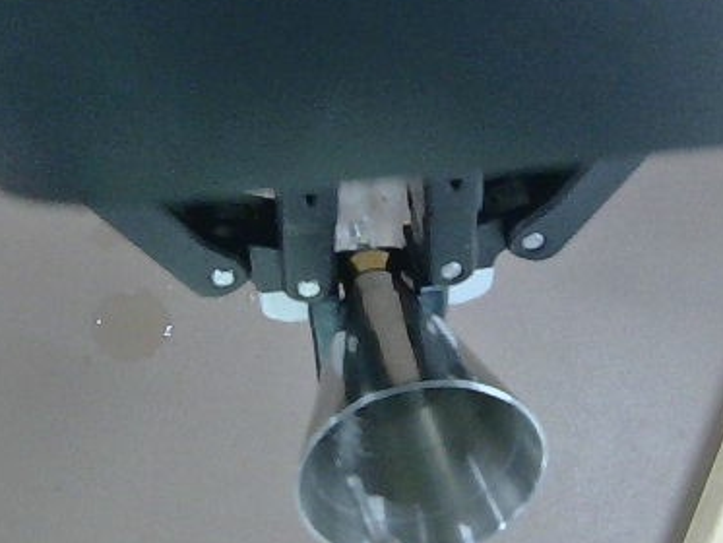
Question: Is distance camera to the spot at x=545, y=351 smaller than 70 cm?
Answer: yes

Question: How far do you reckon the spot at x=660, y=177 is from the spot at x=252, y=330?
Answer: Estimated: 18.5 cm.

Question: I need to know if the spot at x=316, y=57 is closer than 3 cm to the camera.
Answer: no

